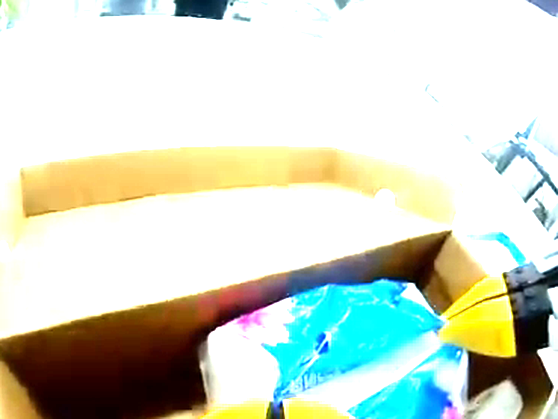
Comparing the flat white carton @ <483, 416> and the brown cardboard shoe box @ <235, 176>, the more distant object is the brown cardboard shoe box.
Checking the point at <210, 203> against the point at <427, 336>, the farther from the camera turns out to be the point at <210, 203>.
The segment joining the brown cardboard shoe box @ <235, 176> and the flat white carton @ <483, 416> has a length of 27.0 centimeters.
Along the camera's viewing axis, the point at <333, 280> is 17.0 centimeters out.
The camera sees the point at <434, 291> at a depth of 23.5 centimeters.
